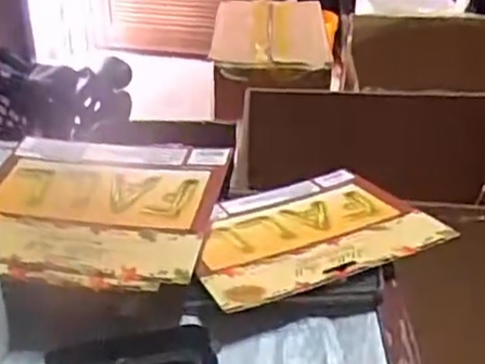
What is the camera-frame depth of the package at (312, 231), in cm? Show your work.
Opposite edges: (209, 295), (446, 224)
True span across the view ≈ 20.3 cm
Span in the image = √((446 - 209)² + (295 - 224)²) = 247 px
Focal length ≈ 700 px
Depth = focal length · true span / span in the image = 700 · 20.3 / 247 = 57.5 cm
